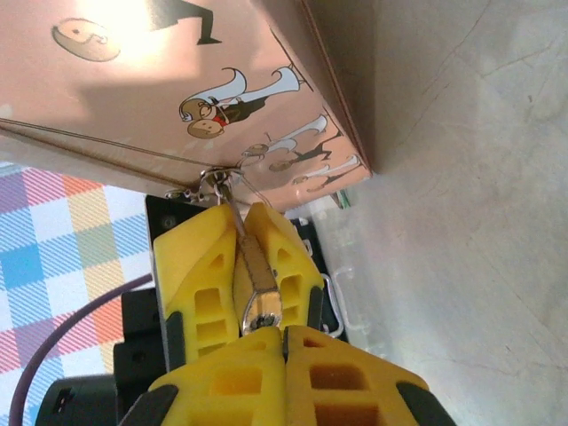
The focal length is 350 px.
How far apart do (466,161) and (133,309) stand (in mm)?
163

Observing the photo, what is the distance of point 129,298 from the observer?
170 mm

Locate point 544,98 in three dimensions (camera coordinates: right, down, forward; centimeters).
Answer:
(7.5, -3.3, 9.8)

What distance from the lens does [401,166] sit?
0.656 ft

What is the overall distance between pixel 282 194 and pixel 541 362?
0.143 meters

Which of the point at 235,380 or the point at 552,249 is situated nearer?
the point at 235,380

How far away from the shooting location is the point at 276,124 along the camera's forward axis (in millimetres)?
133

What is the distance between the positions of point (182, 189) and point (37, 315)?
823 millimetres

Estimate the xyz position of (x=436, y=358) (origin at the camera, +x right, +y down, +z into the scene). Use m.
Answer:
(0.103, 0.094, 0.227)

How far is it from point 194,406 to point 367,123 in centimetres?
21.1

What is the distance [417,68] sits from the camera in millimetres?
156

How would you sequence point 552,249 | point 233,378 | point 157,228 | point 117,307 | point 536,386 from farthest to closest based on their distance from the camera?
point 117,307
point 157,228
point 536,386
point 552,249
point 233,378

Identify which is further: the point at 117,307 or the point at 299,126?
the point at 117,307

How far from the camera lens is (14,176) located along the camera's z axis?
31.70 inches

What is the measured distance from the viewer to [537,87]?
0.324 feet

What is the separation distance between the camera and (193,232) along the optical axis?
0.121 m

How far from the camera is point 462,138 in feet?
0.453

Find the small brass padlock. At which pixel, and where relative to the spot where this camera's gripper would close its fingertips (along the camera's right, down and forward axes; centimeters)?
[257,266], offset (-0.8, -1.9, 1.6)
